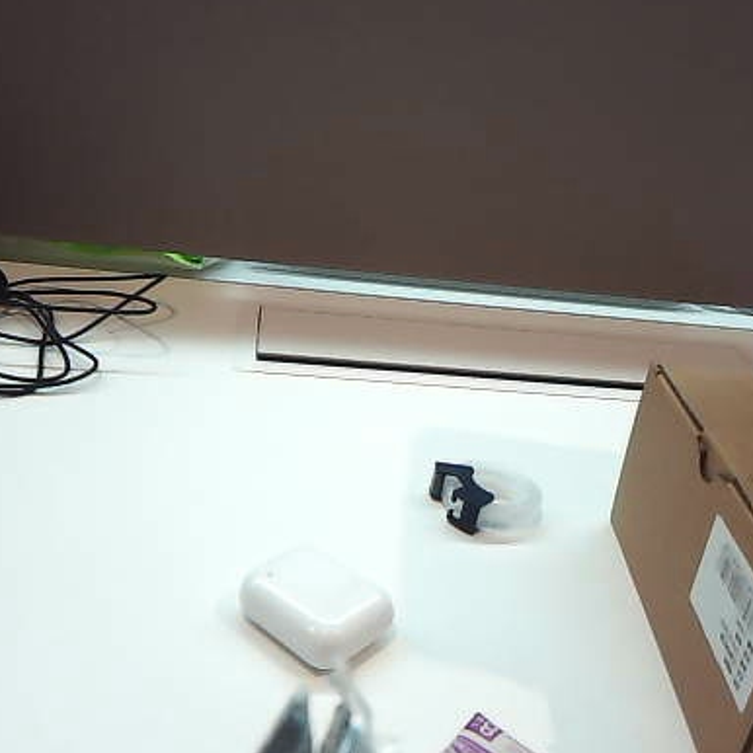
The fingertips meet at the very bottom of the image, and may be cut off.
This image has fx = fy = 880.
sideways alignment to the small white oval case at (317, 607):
2.7 cm to the left
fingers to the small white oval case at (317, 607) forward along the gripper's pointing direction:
18.5 cm
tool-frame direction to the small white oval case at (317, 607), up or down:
down
